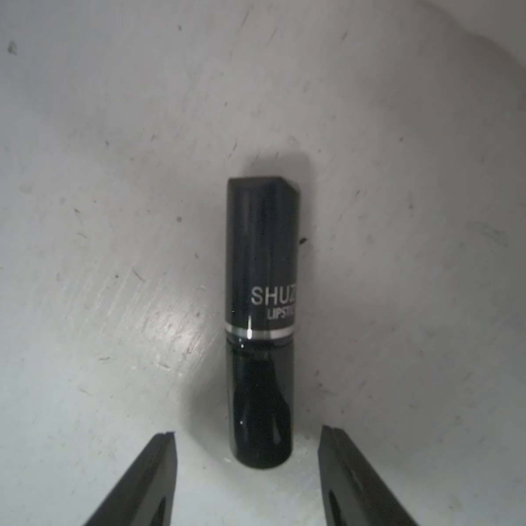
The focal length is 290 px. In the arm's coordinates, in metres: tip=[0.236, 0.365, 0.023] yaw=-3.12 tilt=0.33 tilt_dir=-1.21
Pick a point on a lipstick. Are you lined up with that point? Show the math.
Lipstick: pixel (261, 318)
Where the gripper would land: (242, 443)
Offset right in the picture ≈ 0.005 m
Offset up in the picture ≈ 0.041 m
Picture right, in the arm's axes = (cos(yaw), sin(yaw)) = (cos(-3.12), sin(-3.12)) = (-1.000, -0.022)
Picture up, in the arm's axes = (-sin(yaw), cos(yaw)) = (0.022, -1.000)
Move = offset right × picture right + offset up × picture up = 0.005 × (-1.000, -0.022) + 0.041 × (0.022, -1.000) = (-0.004, -0.041) m
Target = tip + move = (0.236, 0.365) + (-0.004, -0.041) = (0.232, 0.324) m
Distance to move = √((-0.004)² + (-0.041)²) = 0.041 m
Lined up (within 0.02 m)? 0.041 ≥ 0.02, so no
